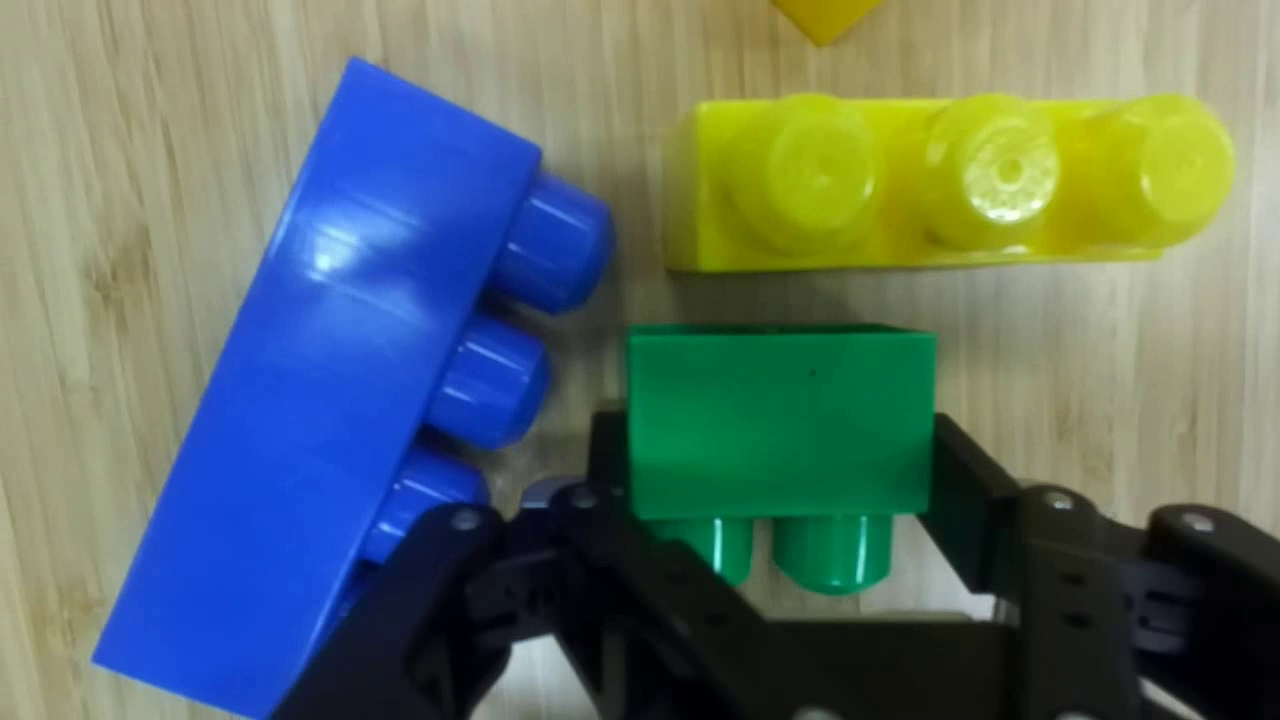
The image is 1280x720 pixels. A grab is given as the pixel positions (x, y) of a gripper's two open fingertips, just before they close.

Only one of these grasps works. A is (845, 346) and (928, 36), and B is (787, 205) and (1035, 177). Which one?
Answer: A

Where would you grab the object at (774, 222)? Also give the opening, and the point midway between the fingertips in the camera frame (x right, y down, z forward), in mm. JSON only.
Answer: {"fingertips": [[908, 319], [917, 56]], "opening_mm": 51, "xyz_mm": [54, -34, 145]}

